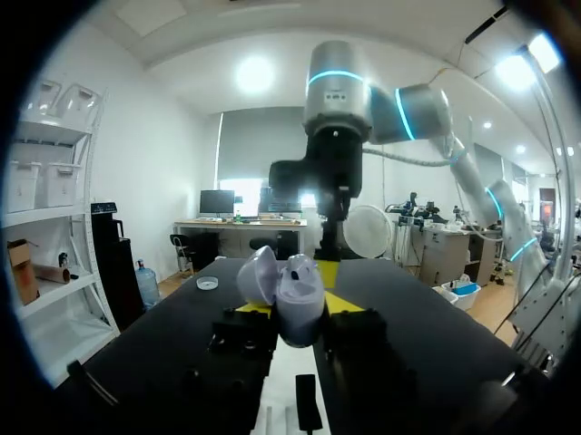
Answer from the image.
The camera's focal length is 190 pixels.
Comparing how far pixel (276, 112) and pixel (134, 220) are from the camera, the farther is pixel (276, 112).
Ranking pixel (380, 216) and pixel (299, 275) by depth, the farther comes out as pixel (380, 216).
Measured from the camera, pixel (283, 73) is 1.82 meters away.
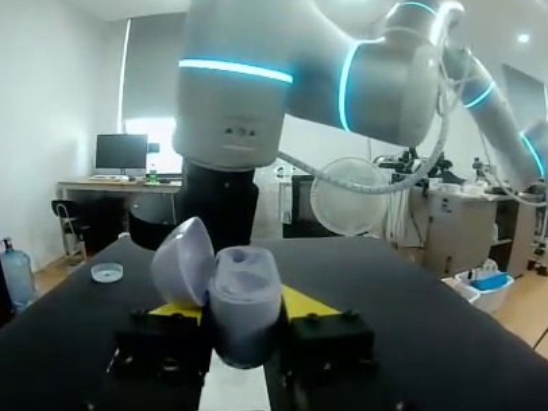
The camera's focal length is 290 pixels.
Comparing how far pixel (409, 194) and pixel (427, 364) are from the camera, the farther is pixel (409, 194).
Ranking pixel (88, 42) and pixel (232, 88) by depth, the farther comes out as pixel (88, 42).
Measured from the camera, pixel (69, 140) is 2.10 meters away.
